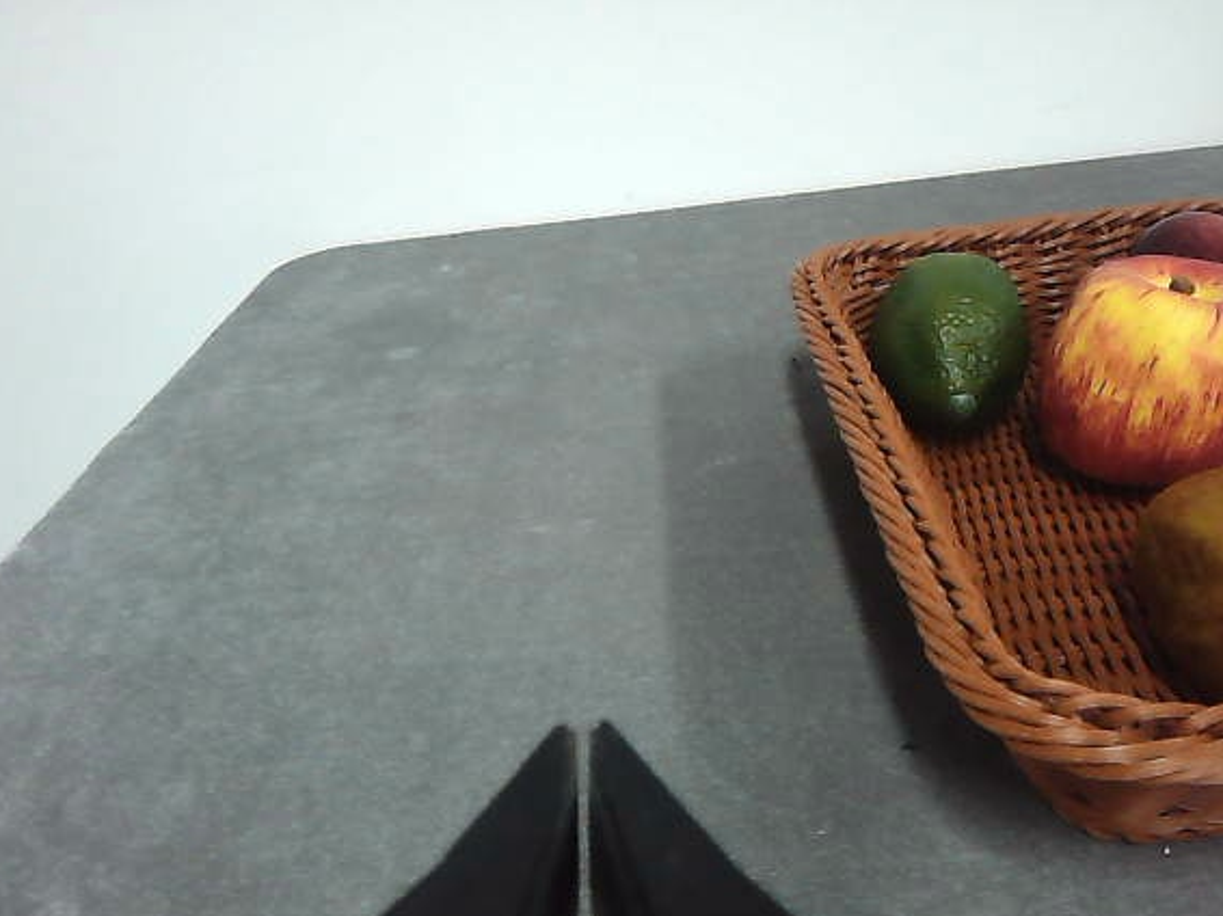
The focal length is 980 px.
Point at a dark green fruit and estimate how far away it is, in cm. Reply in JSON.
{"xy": [953, 335], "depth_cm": 34.9}
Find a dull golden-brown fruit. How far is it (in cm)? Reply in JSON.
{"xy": [1204, 575], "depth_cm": 24.4}
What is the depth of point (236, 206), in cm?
71.7
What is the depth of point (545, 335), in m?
0.54
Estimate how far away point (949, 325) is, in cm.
35.1
